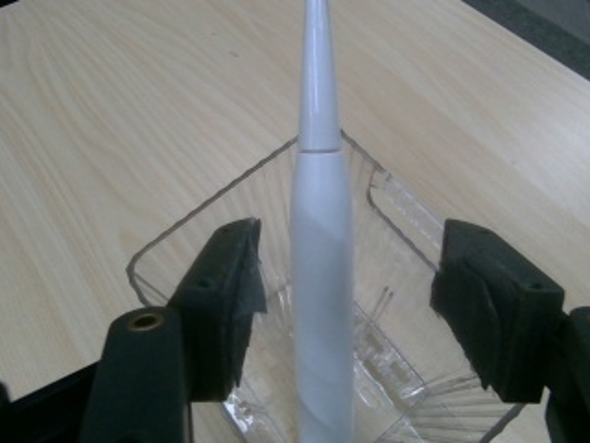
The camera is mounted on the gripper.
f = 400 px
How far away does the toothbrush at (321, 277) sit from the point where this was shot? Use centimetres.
13.5 centimetres or so.
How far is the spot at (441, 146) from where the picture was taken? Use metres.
Around 0.286 metres.
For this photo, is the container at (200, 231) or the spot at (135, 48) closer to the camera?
The container at (200, 231) is in front.
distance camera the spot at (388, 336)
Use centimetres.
About 22.3 centimetres.
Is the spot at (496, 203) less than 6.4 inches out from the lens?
No.
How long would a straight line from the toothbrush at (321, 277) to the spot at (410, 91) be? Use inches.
~9.1 inches
